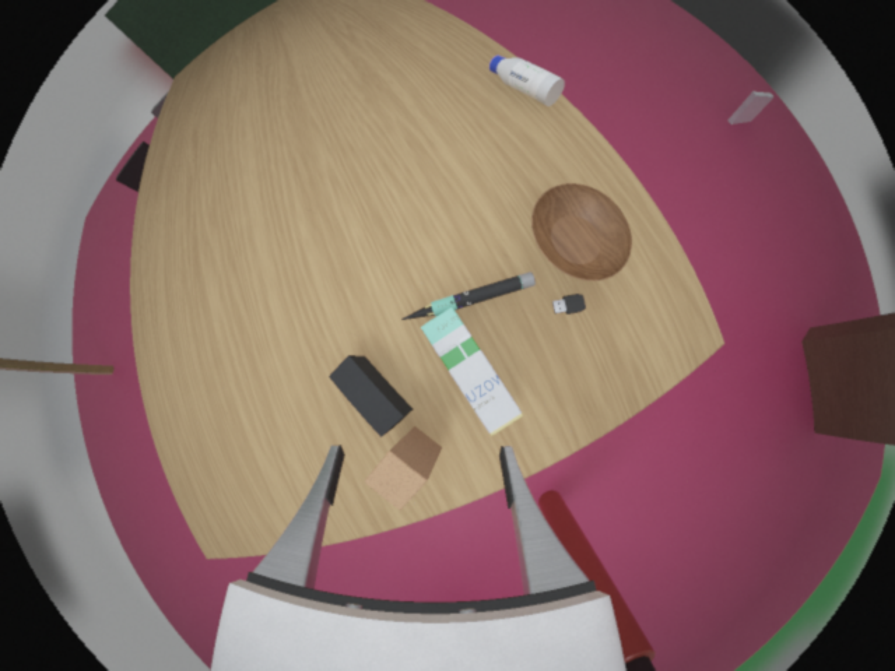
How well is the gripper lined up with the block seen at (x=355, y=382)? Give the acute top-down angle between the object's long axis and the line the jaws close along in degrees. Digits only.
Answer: 46
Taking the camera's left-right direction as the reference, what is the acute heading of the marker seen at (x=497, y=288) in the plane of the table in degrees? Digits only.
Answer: 17
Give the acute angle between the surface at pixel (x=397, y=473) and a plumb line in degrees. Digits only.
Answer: 90
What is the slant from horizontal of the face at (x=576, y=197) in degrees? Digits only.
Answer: 47
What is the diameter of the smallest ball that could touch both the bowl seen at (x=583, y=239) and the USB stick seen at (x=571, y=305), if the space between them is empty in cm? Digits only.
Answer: 2
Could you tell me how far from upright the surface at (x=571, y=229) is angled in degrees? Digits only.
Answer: 90
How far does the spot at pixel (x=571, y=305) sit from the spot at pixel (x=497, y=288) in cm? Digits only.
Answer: 8
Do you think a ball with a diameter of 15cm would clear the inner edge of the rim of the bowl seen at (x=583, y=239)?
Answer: no
